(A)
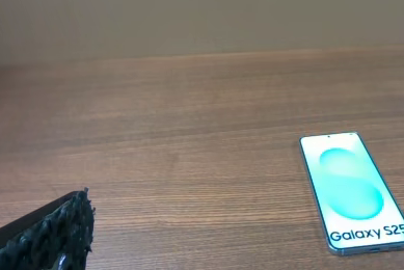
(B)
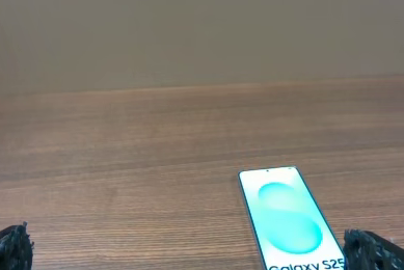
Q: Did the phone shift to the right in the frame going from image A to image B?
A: no
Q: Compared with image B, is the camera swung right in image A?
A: no
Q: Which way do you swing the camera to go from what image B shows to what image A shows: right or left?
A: left
